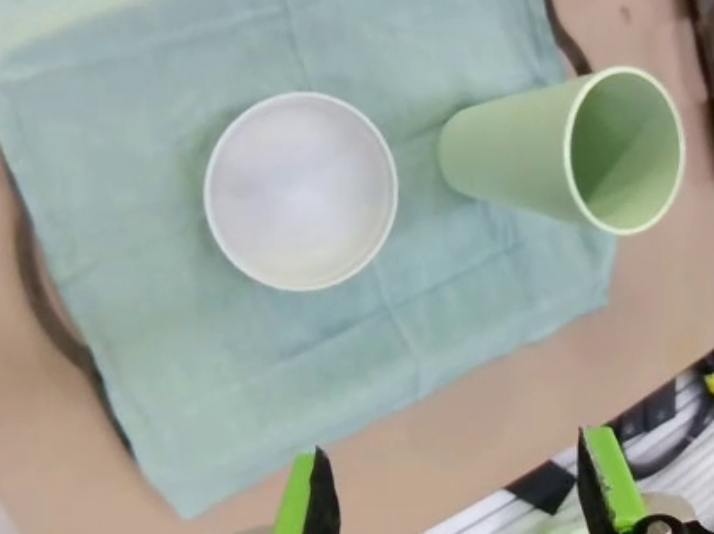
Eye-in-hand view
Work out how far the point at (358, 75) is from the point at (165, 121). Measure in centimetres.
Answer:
That's roughly 13.3 centimetres.
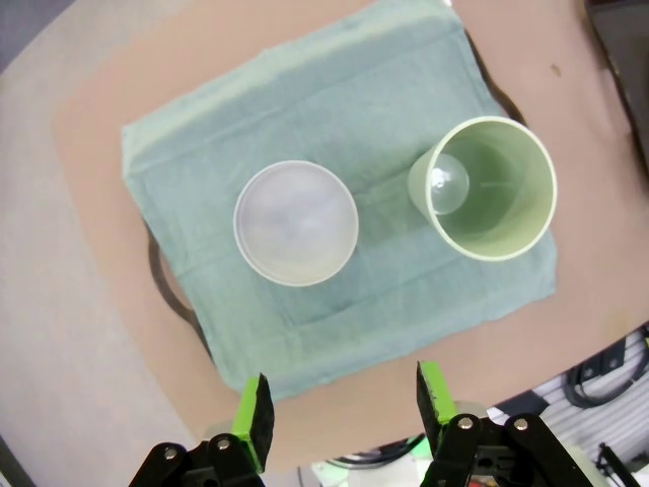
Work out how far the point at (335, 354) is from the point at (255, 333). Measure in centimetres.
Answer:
That's roughly 9.4 centimetres.
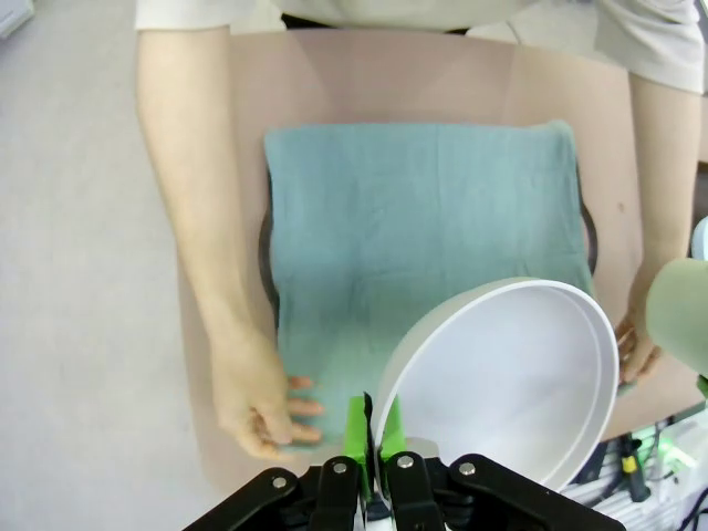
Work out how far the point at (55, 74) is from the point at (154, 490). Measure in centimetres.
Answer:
That's roughly 147.8 centimetres.
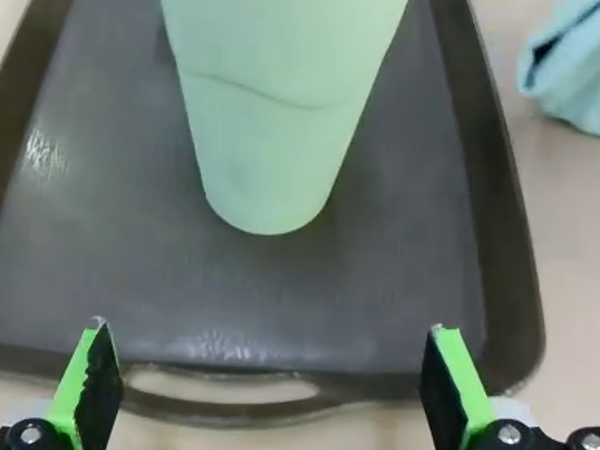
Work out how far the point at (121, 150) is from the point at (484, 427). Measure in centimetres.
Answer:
That's roughly 24.3 centimetres.
